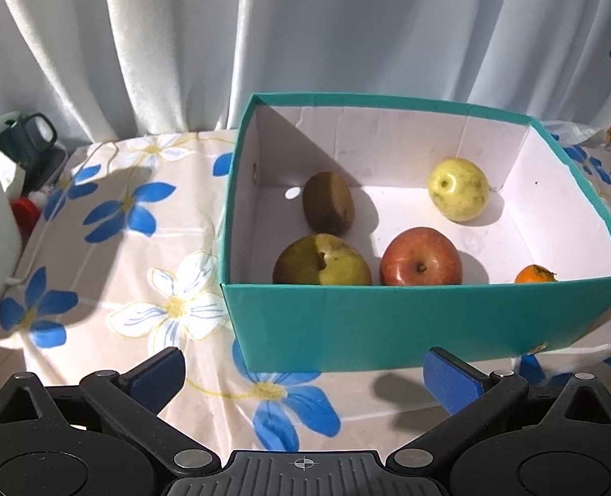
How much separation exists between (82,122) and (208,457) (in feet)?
1.591

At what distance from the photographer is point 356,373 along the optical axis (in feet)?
0.848

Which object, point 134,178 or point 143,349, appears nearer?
point 143,349

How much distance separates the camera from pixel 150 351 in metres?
0.264

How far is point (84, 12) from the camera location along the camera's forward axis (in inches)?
12.63

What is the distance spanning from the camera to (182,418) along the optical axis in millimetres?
231

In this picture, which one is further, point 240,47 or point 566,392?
point 240,47

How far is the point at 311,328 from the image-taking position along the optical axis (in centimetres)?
20.4

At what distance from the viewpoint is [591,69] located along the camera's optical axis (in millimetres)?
426

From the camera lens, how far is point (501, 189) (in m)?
0.394

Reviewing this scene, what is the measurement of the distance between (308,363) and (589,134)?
0.617 m

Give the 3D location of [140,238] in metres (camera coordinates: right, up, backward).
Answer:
(-0.160, 0.010, -0.339)

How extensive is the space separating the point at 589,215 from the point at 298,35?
35.4 cm

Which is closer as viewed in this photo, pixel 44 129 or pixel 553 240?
pixel 553 240

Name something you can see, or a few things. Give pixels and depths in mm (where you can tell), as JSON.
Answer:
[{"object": "red apple", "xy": [420, 257], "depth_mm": 263}, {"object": "pear", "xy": [321, 262], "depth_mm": 251}, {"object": "teal box", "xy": [426, 325], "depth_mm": 204}, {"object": "small orange fruit", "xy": [535, 274]}, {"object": "yellow apple", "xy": [458, 188], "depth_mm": 326}]

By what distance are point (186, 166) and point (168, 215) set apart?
8.1 cm

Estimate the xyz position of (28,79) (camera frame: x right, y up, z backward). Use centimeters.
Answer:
(-36.7, 22.9, -35.8)

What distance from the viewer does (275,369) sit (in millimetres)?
251
